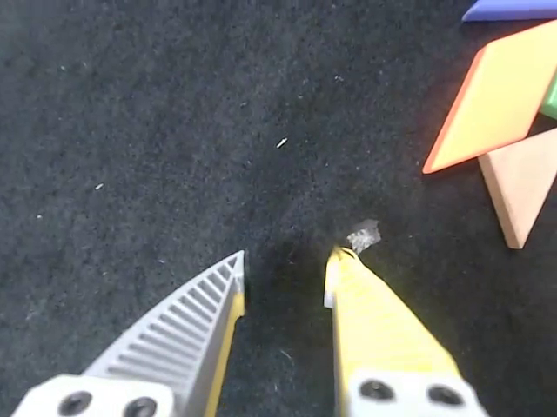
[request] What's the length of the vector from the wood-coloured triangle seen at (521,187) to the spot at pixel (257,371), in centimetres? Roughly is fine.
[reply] 11cm
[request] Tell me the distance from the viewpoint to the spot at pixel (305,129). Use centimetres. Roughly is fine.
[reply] 15cm
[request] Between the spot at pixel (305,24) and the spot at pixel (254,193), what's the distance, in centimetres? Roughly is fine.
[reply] 7cm
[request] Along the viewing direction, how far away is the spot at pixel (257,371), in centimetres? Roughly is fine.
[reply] 14cm
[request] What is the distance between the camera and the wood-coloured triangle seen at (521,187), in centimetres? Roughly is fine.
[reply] 13cm
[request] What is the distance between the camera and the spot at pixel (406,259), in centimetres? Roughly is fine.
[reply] 14cm
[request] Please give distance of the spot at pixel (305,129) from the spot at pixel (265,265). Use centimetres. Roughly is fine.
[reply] 5cm
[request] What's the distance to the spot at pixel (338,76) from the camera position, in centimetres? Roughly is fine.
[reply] 15cm
